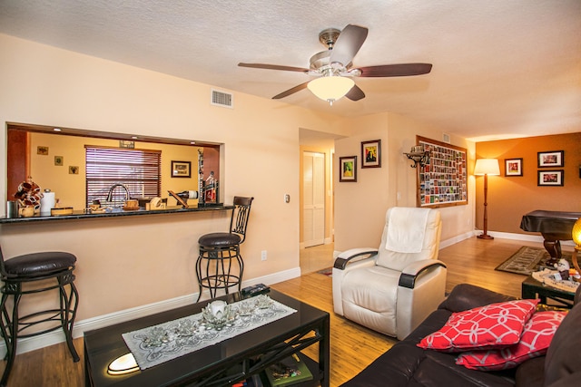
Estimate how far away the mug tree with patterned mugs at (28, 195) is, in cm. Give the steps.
Endpoints: (29, 176), (29, 207)
Actual span ≈ 23.7 cm
Apparent span = 207 - 176 = 31 px
Focal length ≈ 290 px
Depth = focal length * actual span / apparent span = 290 * 23.7 / 31 = 221.7 cm
